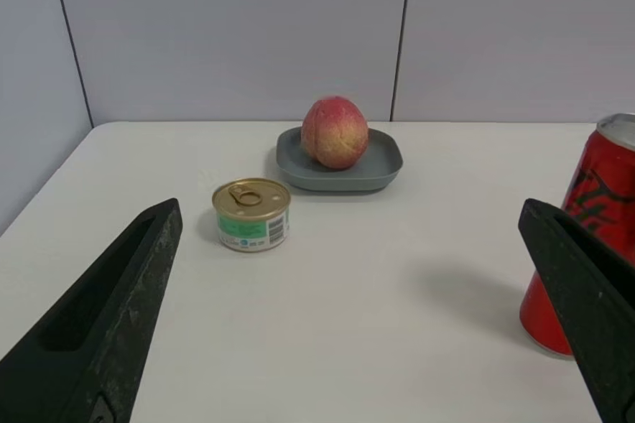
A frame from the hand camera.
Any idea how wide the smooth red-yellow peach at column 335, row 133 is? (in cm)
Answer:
7.1
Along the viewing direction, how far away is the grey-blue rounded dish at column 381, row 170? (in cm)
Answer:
49.8
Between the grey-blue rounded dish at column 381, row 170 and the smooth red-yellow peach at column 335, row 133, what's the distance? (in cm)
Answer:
6.8
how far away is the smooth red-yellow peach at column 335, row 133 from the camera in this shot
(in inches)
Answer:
18.5
